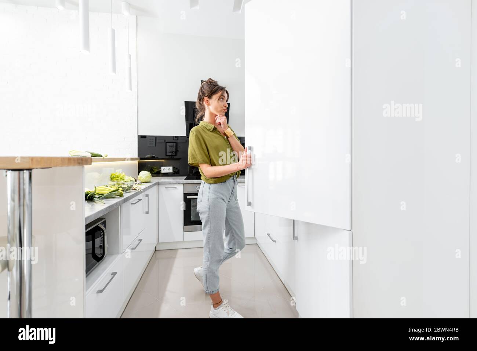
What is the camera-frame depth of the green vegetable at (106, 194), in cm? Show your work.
Opposite edges: (84, 195), (122, 190)
True size across the line of sight: about 25.6 cm
Size in the image = sqrt((122 - 84)^2 + (195 - 190)^2) = 38 px
Focal length: about 240 px
Distance = focal length * true size / size in the image = 240 * 25.6 / 38 = 161.7 cm
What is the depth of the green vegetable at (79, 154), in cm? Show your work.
Opposite edges: (68, 153), (91, 154)
True size across the line of sight: about 15.6 cm
Size in the image = sqrt((91 - 68)^2 + (154 - 153)^2) = 23 px
Distance = focal length * true size / size in the image = 240 * 15.6 / 23 = 162.8 cm
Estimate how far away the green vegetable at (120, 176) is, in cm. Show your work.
Opposite edges: (109, 178), (134, 178)
True size across the line of sight: about 24.1 cm
Size in the image = 134 - 109 = 25 px
Distance = focal length * true size / size in the image = 240 * 24.1 / 25 = 231.4 cm
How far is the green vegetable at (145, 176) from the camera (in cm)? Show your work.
Opposite edges: (137, 177), (151, 177)
True size across the line of sight: about 18.6 cm
Size in the image = 151 - 137 = 14 px
Distance = focal length * true size / size in the image = 240 * 18.6 / 14 = 318.9 cm
